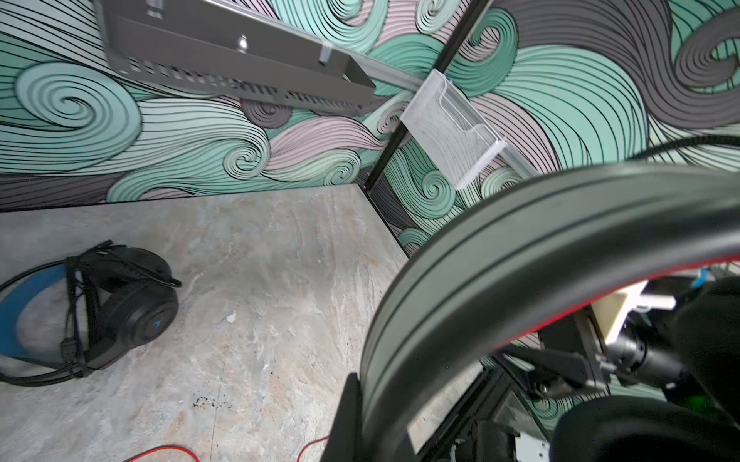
Can you see whether the spot at pixel x=126, y=301 or the spot at pixel x=57, y=258 is farther from the camera?
spot at pixel x=57, y=258
what depth is the spot at pixel x=64, y=134 at
[cm] Number only.
43.9
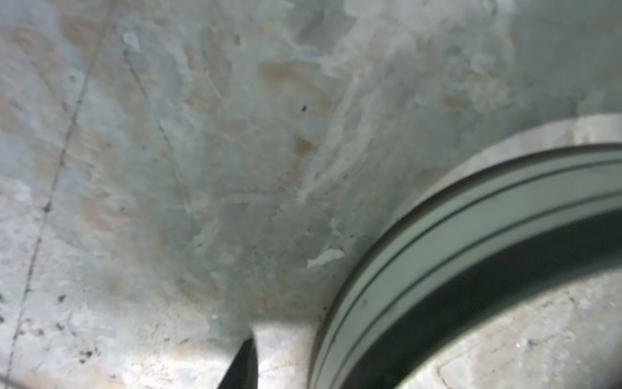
Can you see whether the spot at pixel x=481, y=336 or the spot at pixel x=619, y=86 is farther from the camera?
spot at pixel x=481, y=336
what depth is the spot at pixel x=217, y=269 at
[cm] Number only.
8.3
